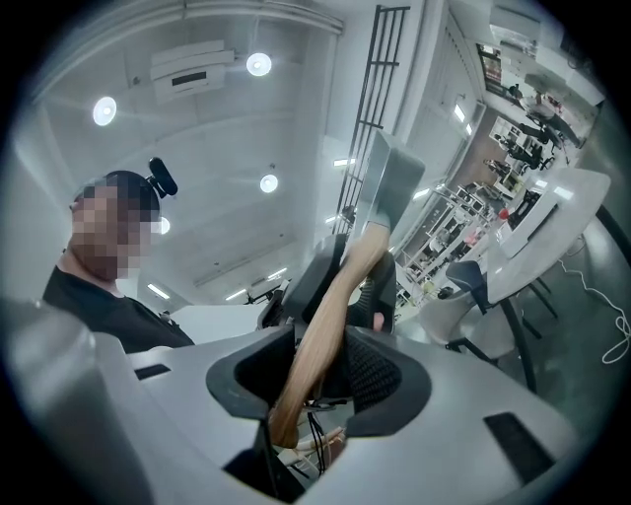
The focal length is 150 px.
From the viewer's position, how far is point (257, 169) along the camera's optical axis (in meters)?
3.396

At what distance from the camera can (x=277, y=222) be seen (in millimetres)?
4929

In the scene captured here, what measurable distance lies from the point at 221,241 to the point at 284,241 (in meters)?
2.300

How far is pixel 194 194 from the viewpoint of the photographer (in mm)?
2900

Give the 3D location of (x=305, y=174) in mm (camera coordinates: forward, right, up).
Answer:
(4142, -377, 2353)

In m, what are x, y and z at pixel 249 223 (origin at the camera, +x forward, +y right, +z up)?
(4.360, -2.108, 0.916)

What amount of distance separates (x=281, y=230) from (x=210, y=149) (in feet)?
10.887

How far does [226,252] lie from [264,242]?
1379 millimetres

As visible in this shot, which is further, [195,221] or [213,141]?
[195,221]

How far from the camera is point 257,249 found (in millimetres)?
5215

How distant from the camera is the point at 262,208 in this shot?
4281 millimetres

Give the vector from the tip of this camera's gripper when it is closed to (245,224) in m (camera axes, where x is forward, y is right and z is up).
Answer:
(4.172, -2.228, 0.928)

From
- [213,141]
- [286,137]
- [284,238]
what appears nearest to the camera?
[213,141]

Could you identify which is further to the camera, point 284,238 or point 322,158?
point 284,238

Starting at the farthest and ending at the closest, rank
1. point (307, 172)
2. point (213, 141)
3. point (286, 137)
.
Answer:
point (307, 172)
point (286, 137)
point (213, 141)

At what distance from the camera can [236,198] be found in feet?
11.832

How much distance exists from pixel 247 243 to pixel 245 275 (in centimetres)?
168.7

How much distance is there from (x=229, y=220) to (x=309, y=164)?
282.8cm

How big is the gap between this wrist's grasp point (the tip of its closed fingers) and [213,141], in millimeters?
4059

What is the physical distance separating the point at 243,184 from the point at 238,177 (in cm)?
25.0

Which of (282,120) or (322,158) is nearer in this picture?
(282,120)

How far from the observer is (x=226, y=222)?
3.871 m

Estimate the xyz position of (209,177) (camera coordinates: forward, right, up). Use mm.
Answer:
(2862, -2569, 1801)

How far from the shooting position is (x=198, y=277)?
4427mm

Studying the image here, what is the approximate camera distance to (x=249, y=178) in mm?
3447
